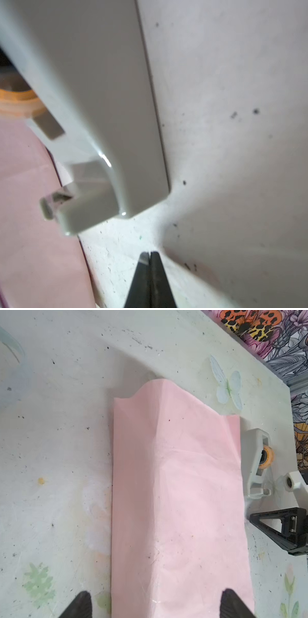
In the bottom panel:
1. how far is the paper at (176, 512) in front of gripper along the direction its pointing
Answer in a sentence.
Along where the gripper points, the separation between its tips and the paper at (176, 512) is 3.8 inches.
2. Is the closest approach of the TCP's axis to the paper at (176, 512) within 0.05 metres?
yes
